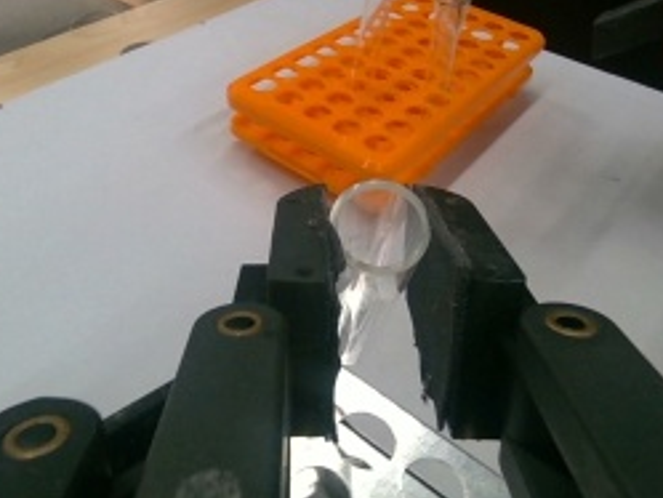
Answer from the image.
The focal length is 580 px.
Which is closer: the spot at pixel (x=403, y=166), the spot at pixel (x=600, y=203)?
the spot at pixel (x=403, y=166)
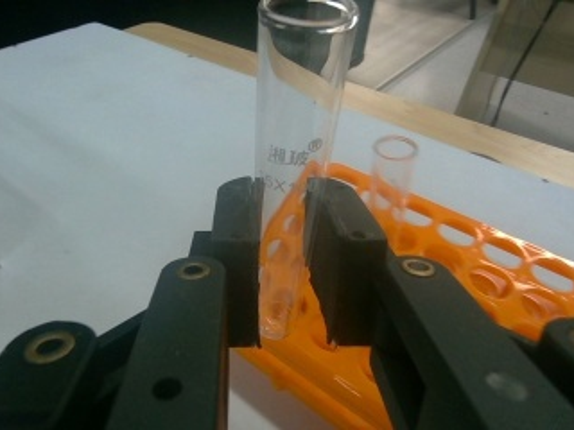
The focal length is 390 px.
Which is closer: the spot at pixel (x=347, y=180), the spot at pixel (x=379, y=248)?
the spot at pixel (x=379, y=248)
